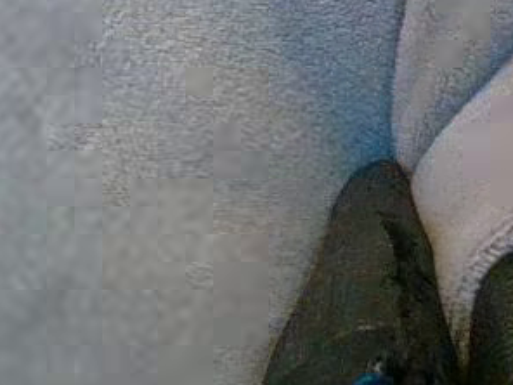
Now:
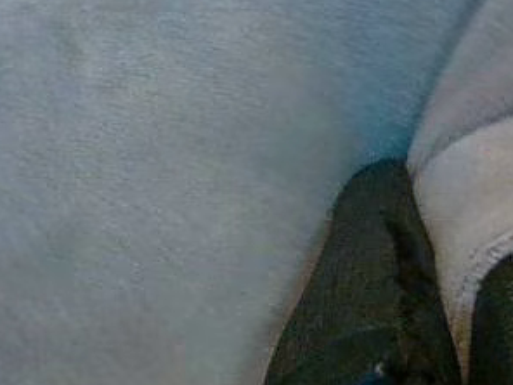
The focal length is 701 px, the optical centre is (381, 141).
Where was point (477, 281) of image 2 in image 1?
on the gripper
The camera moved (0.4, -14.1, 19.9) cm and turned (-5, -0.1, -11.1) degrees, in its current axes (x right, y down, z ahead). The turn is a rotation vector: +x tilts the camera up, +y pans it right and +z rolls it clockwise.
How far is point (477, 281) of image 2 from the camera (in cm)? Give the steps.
Same point in image 1: it moves with the camera, so can't triangulate
Depth by eye ≈ 7.0 cm
